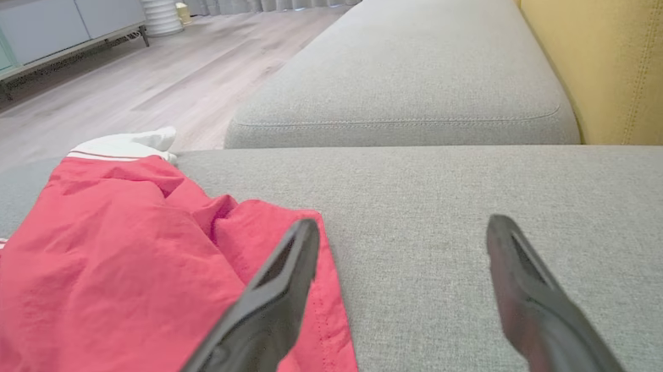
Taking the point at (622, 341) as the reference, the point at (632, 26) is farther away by 243 millimeters.
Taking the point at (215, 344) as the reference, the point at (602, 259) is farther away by 167 millimeters.
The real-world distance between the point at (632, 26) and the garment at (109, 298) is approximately 565 millimeters.
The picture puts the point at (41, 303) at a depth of 275 millimeters.
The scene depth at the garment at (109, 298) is 262 millimeters.
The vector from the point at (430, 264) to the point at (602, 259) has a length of 110 millimeters.
